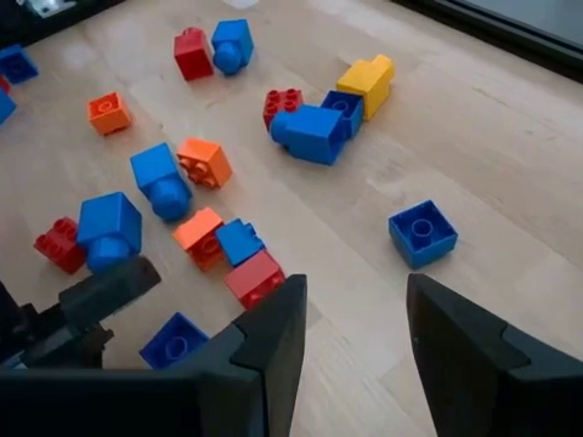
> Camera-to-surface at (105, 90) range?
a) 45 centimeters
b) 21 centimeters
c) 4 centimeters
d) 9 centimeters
a) 45 centimeters
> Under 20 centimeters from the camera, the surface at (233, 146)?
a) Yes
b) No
b) No
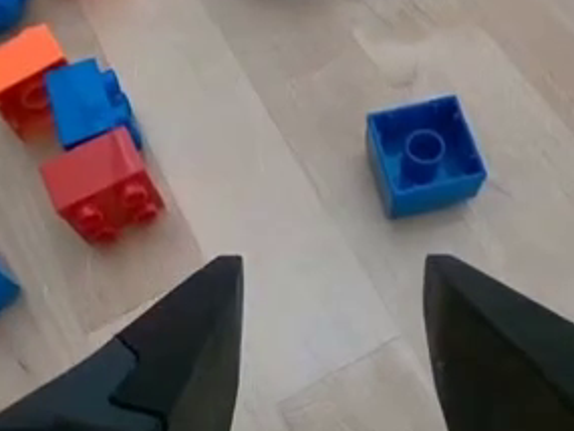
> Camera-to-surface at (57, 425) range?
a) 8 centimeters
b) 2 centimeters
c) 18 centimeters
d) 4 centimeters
d) 4 centimeters
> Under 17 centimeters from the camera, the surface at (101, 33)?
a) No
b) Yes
a) No
